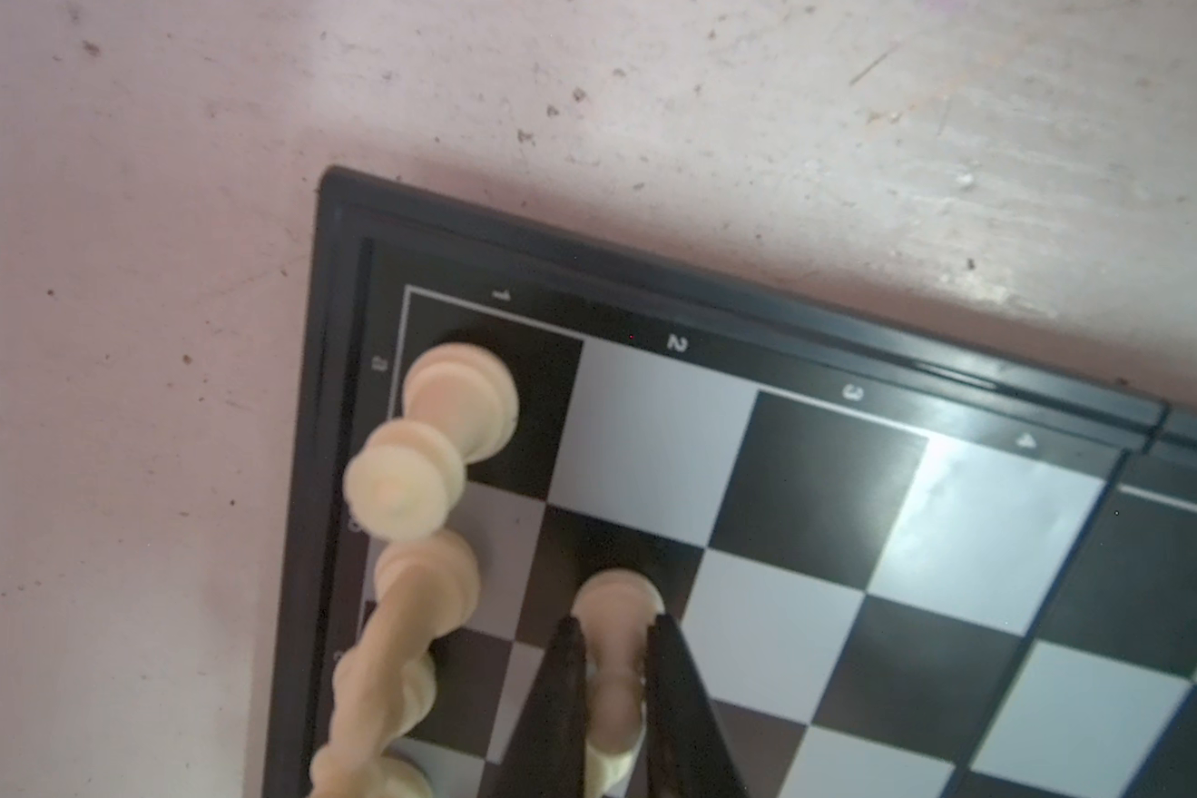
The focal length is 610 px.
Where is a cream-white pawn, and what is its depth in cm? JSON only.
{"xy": [436, 448], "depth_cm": 7.1}
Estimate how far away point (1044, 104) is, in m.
0.098
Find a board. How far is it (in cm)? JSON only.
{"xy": [1066, 625], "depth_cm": 10.0}
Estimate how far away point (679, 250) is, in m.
0.108
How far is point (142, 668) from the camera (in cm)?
14.3
